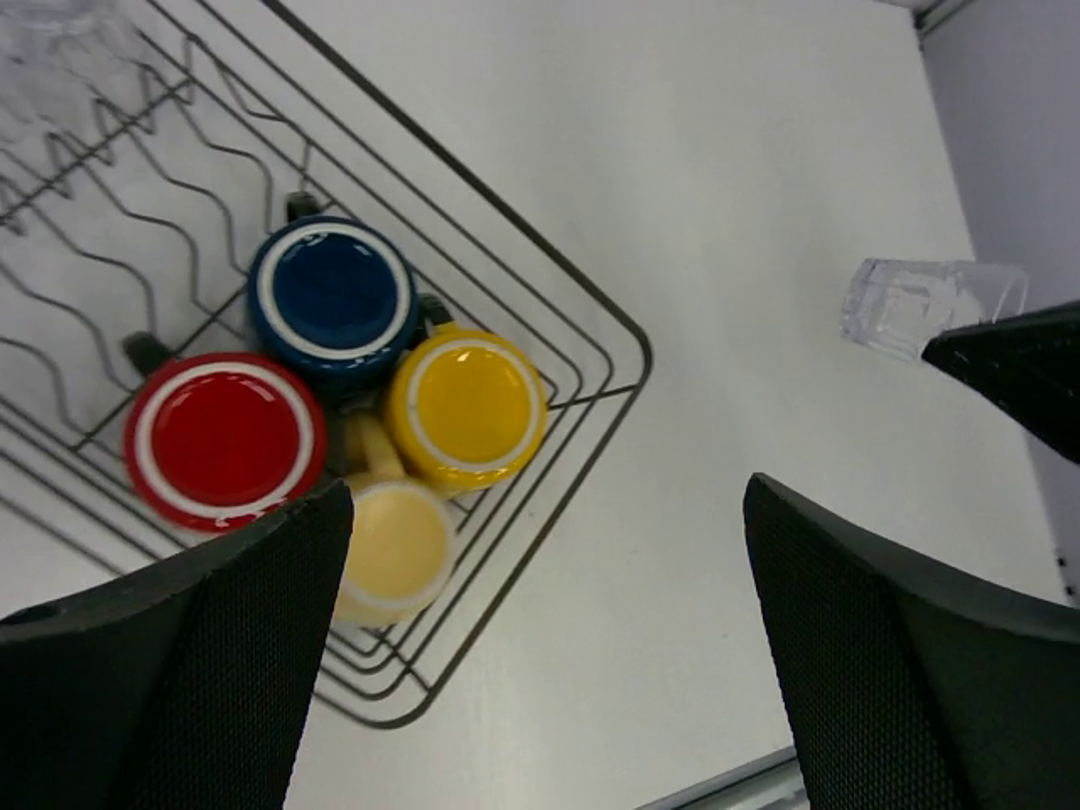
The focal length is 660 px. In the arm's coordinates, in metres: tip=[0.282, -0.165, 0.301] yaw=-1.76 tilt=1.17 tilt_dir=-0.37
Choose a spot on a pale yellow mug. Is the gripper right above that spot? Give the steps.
Pale yellow mug: pixel (399, 564)
Where the gripper would land: (406, 535)
Error right in the image ≈ -0.003 m
Error up in the image ≈ -0.013 m
Image right, in the arm's axes = (cos(yaw), sin(yaw)) = (cos(-1.76), sin(-1.76)) = (-0.188, -0.982)
Image up, in the arm's axes = (-sin(yaw), cos(yaw)) = (0.982, -0.188)
Move = error right * image right + error up * image up = -0.003 * (-0.188, -0.982) + (-0.013) * (0.982, -0.188) = (-0.012, 0.005) m
Goal = tip + move = (0.282, -0.165) + (-0.012, 0.005) = (0.270, -0.160) m
Length of the move = sqrt((-0.012)^2 + 0.005^2) = 0.013 m
Lined up (within 0.02 m)? 0.013 < 0.02, so yes
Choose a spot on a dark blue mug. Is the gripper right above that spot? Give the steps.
Dark blue mug: pixel (331, 291)
Where the gripper would land: (406, 535)
Error right in the image ≈ -0.040 m
Error up in the image ≈ 0.118 m
Image right, in the arm's axes = (cos(yaw), sin(yaw)) = (cos(-1.76), sin(-1.76)) = (-0.188, -0.982)
Image up, in the arm's axes = (-sin(yaw), cos(yaw)) = (0.982, -0.188)
Move = error right * image right + error up * image up = -0.040 * (-0.188, -0.982) + 0.118 * (0.982, -0.188) = (0.123, 0.017) m
Goal = tip + move = (0.282, -0.165) + (0.123, 0.017) = (0.405, -0.148) m
Length of the move = sqrt(0.123^2 + 0.017^2) = 0.124 m
Lined up (within 0.02 m)? 0.124 >= 0.02, so no
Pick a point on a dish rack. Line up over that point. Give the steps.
Dish rack: pixel (140, 211)
Where the gripper would land: (406, 535)
Error right in the image ≈ -0.145 m
Error up in the image ≈ 0.190 m
Image right, in the arm's axes = (cos(yaw), sin(yaw)) = (cos(-1.76), sin(-1.76)) = (-0.188, -0.982)
Image up, in the arm's axes = (-sin(yaw), cos(yaw)) = (0.982, -0.188)
Move = error right * image right + error up * image up = -0.145 * (-0.188, -0.982) + 0.190 * (0.982, -0.188) = (0.214, 0.107) m
Goal = tip + move = (0.282, -0.165) + (0.214, 0.107) = (0.496, -0.058) m
Length of the move = sqrt(0.214^2 + 0.107^2) = 0.239 m
Lined up before the move (within 0.02 m)? 0.239 >= 0.02, so no
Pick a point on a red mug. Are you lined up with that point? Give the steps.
Red mug: pixel (223, 431)
Where the gripper would land: (406, 535)
Error right in the image ≈ -0.080 m
Error up in the image ≈ 0.045 m
Image right, in the arm's axes = (cos(yaw), sin(yaw)) = (cos(-1.76), sin(-1.76)) = (-0.188, -0.982)
Image up, in the arm's axes = (-sin(yaw), cos(yaw)) = (0.982, -0.188)
Move = error right * image right + error up * image up = -0.080 * (-0.188, -0.982) + 0.045 * (0.982, -0.188) = (0.059, 0.070) m
Goal = tip + move = (0.282, -0.165) + (0.059, 0.070) = (0.341, -0.095) m
Length of the move = sqrt(0.059^2 + 0.070^2) = 0.092 m
Lined up (within 0.02 m)? 0.092 >= 0.02, so no
